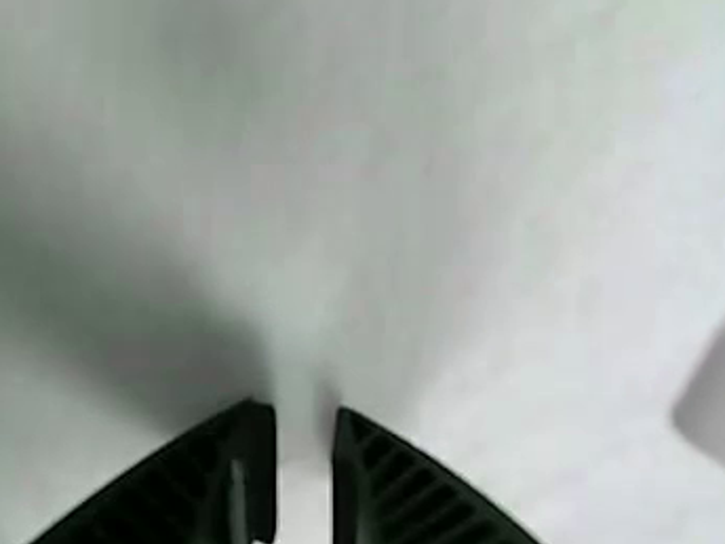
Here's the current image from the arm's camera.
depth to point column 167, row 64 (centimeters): 11.6
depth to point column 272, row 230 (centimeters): 12.4
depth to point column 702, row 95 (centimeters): 12.6
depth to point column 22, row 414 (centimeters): 12.9
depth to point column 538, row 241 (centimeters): 12.9
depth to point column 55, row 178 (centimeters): 11.8
